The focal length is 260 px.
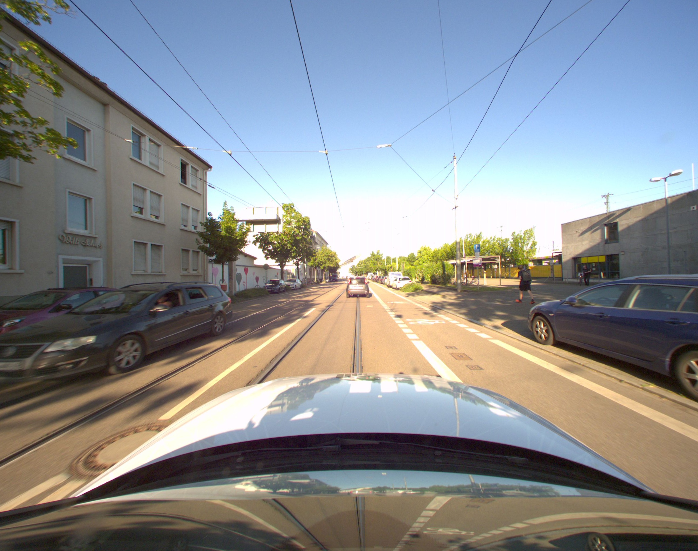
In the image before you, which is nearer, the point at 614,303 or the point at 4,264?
the point at 614,303

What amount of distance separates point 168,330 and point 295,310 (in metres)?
7.05

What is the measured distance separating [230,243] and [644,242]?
108 ft

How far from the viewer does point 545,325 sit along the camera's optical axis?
562 cm

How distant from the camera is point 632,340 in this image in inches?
150

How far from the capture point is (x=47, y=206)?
10.2 metres

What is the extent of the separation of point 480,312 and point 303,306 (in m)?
8.40

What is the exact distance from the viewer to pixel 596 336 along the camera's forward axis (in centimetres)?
437

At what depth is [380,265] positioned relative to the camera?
6526 cm

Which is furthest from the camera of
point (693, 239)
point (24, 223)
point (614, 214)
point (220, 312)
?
point (614, 214)

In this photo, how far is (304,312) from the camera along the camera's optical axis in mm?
11102

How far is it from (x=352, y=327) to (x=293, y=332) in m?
1.72

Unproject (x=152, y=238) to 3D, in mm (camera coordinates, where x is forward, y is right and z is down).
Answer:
(15424, -11879, -2064)

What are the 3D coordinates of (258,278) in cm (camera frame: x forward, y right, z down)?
(3171, -1152, 49)

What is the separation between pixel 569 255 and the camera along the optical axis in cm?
2950

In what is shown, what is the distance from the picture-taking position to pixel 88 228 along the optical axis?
12170 mm

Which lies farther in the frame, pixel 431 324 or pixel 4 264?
pixel 4 264

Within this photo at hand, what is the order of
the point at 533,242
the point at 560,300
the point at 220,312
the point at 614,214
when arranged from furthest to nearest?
the point at 533,242 → the point at 614,214 → the point at 220,312 → the point at 560,300

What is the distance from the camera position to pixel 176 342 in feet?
18.4

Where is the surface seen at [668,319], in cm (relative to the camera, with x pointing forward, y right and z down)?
(336, 405, 57)

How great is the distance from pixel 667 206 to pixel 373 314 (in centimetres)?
2553

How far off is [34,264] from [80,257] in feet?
6.28

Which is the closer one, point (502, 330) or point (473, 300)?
point (502, 330)
